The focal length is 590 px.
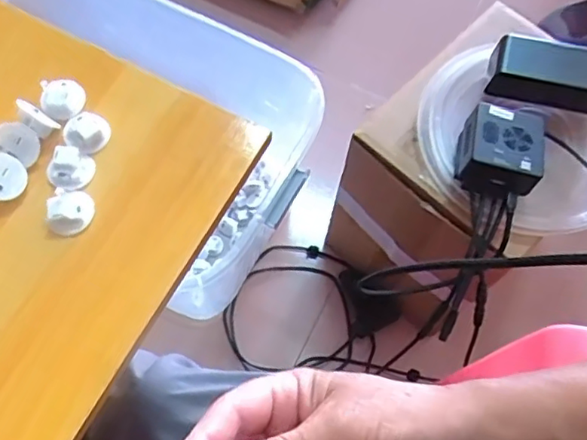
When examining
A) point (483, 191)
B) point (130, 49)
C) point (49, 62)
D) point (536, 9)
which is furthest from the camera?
point (536, 9)

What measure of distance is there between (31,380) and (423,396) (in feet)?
0.842

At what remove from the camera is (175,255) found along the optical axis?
41.7 cm

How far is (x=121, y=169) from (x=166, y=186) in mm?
35

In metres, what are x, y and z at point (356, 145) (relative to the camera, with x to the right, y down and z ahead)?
(0.070, -0.082, 0.680)

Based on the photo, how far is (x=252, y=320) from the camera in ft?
2.885

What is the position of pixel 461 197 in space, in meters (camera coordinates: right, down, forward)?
(0.175, -0.022, 0.633)

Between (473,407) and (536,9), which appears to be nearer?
(473,407)

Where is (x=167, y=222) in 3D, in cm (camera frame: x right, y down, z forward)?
(-9.1, 0.3, 42.5)

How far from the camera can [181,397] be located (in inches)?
17.70

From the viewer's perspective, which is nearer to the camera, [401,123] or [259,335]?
[401,123]

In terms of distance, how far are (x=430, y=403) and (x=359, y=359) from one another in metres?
0.589

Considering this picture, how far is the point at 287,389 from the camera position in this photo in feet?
0.968

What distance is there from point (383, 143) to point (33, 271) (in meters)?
0.401

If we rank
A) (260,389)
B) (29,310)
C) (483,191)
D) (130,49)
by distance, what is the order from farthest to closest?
(130,49)
(483,191)
(29,310)
(260,389)

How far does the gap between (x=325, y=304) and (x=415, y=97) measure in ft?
1.118

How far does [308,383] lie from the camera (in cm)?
29.6

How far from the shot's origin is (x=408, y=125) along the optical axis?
0.682m

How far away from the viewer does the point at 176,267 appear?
41.5cm

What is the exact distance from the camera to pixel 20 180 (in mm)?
416

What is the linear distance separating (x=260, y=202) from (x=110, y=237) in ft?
1.733

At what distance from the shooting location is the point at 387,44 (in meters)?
1.736

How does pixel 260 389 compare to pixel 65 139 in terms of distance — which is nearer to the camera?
pixel 260 389
